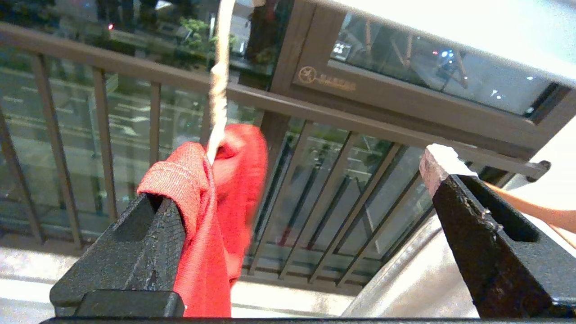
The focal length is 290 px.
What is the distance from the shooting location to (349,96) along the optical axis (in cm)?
75.1

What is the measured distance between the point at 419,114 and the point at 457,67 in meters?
0.146

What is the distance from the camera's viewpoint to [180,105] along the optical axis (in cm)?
73.0

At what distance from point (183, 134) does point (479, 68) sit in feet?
2.620

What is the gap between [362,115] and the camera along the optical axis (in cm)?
78.2

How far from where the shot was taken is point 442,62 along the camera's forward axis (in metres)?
0.731

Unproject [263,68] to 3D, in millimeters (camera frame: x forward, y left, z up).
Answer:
(714, 61, 238)

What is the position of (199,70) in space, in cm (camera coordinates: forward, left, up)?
(70.1, 21.5, 22.8)

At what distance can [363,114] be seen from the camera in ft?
2.560

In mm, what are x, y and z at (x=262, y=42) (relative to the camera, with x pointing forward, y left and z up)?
(674, 60, 284)

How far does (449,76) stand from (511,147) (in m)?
0.318

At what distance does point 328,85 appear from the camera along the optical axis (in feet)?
2.397

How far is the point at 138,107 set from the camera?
732 millimetres

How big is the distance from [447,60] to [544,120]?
34.6 cm

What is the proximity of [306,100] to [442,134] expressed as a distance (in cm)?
40.7

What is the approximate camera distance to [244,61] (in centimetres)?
70.0

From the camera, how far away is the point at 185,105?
2.391 feet

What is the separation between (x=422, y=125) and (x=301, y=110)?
0.349 m
